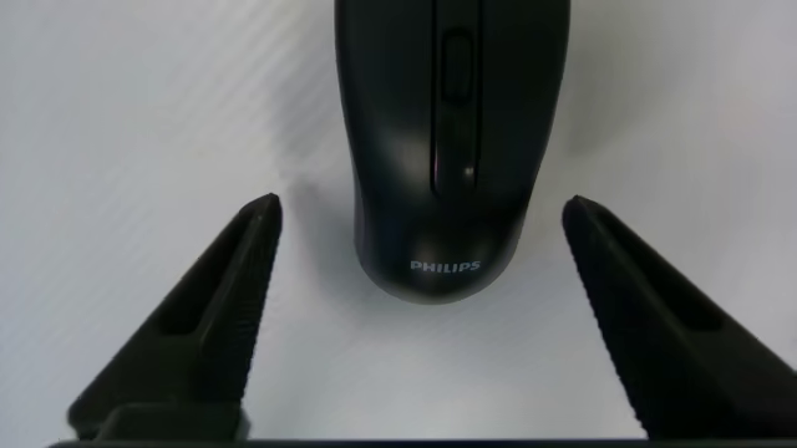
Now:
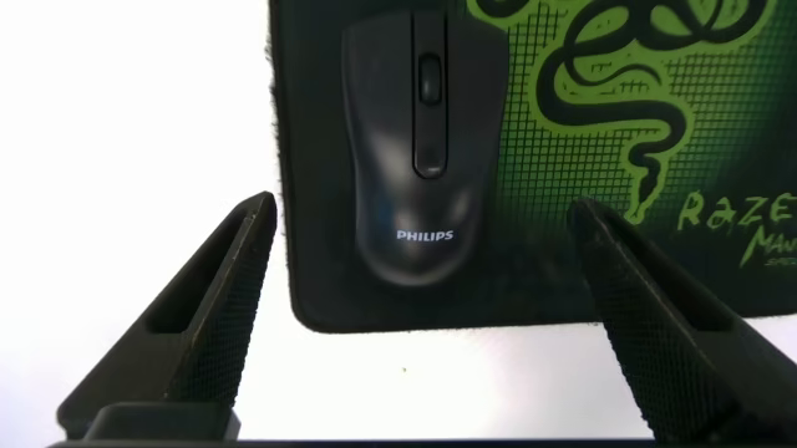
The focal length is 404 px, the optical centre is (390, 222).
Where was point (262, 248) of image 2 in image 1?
on the gripper
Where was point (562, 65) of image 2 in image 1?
out of view
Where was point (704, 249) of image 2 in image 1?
out of view
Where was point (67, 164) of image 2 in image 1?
[684, 148]
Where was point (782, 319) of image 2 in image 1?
out of view
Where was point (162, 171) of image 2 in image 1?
[780, 164]
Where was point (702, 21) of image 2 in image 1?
out of view
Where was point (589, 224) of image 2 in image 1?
on the gripper
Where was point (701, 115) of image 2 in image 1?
out of view
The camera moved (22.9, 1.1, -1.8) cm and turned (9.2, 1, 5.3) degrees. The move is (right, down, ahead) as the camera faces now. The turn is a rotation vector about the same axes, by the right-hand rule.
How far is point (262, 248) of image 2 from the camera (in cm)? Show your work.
Match in image 1: it moves with the camera, so can't triangulate
Estimated depth ≈ 10.7 cm
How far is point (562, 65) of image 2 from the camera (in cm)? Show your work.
Match in image 1: out of view, so can't triangulate
Estimated depth ≈ 16.1 cm
